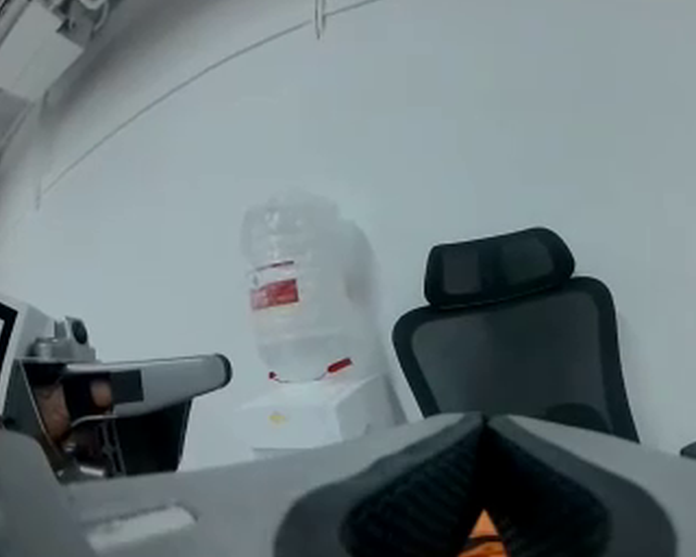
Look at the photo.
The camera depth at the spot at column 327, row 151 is one hundred ten centimetres.
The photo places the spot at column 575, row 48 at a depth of seventy-three centimetres.
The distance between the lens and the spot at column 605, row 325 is sixty-one centimetres.
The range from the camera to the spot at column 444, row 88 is ninety-three centimetres.
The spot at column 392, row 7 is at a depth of one hundred three centimetres.
